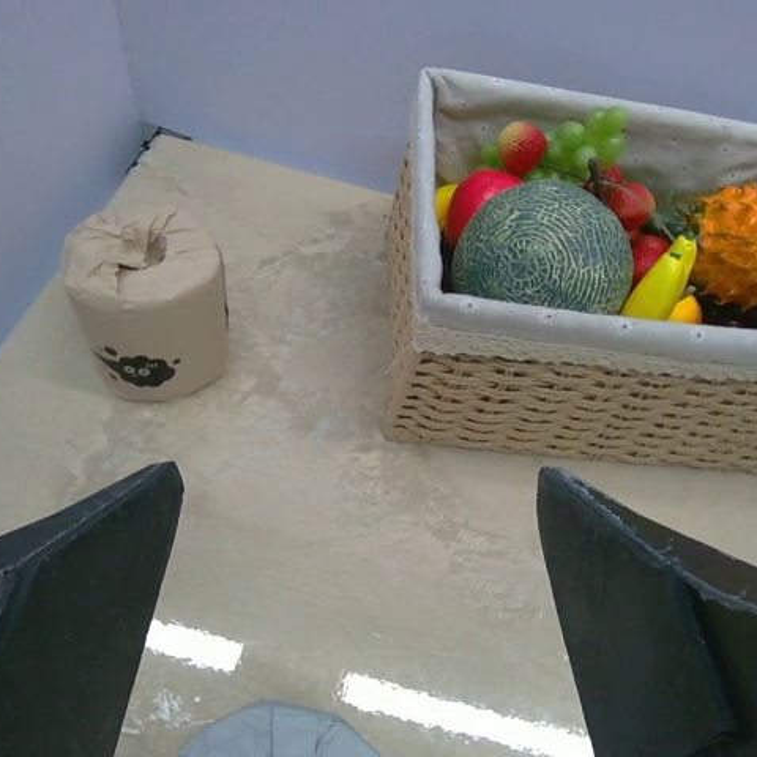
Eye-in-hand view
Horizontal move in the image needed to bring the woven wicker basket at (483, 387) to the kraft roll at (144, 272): left.
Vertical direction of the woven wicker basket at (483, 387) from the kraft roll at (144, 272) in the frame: down
